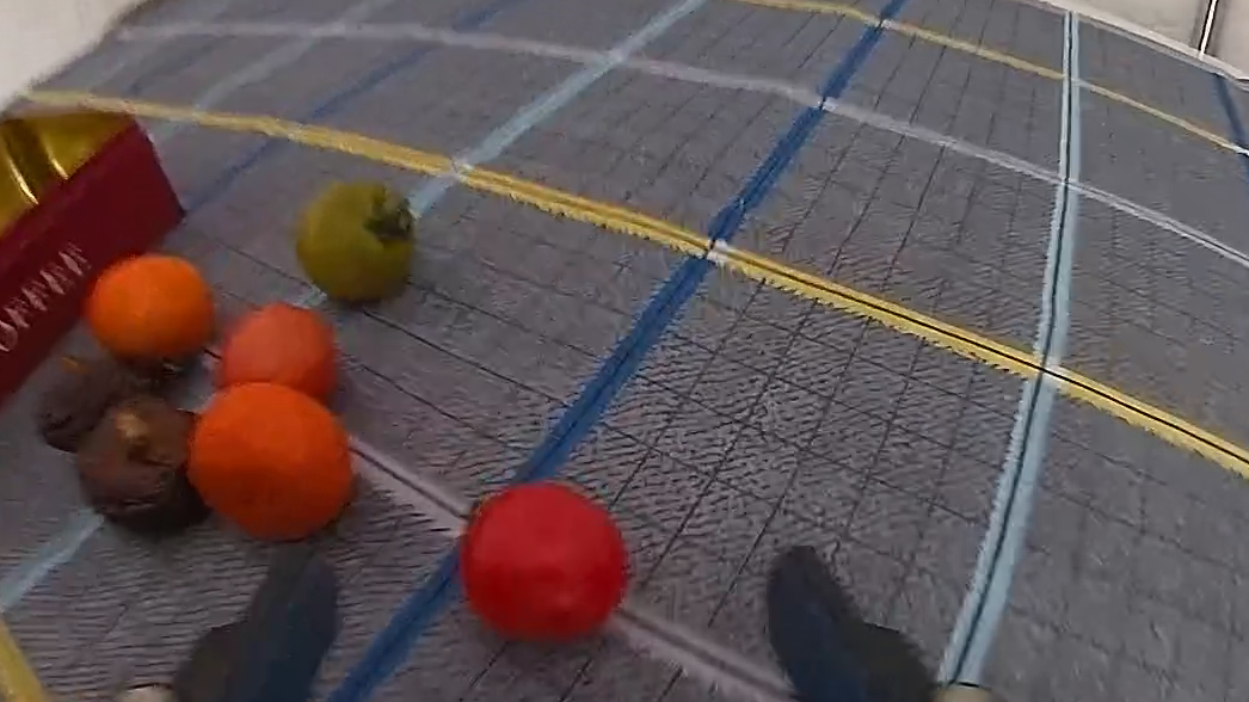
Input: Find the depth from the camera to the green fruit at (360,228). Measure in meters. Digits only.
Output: 0.203
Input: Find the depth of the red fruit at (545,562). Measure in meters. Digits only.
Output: 0.127
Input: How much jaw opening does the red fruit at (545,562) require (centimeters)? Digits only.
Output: 3.0
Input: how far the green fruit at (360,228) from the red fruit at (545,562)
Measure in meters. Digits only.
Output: 0.118
